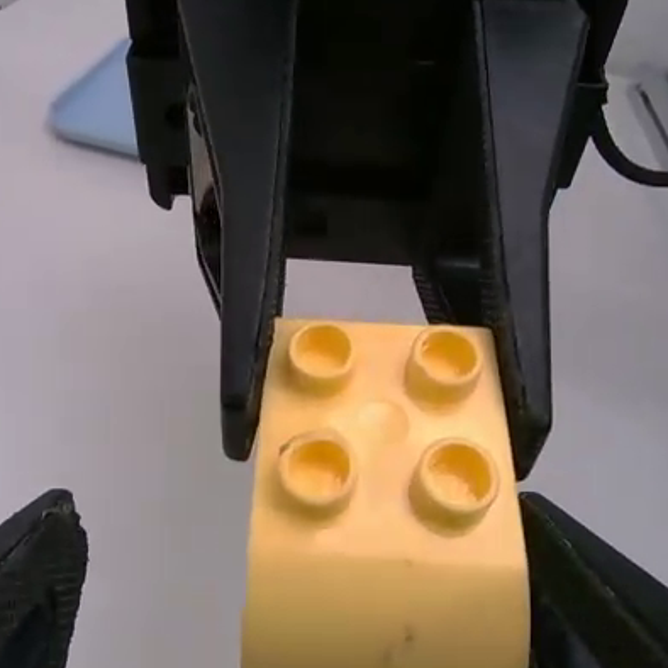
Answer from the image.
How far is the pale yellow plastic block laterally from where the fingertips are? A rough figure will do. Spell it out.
Right: one centimetre
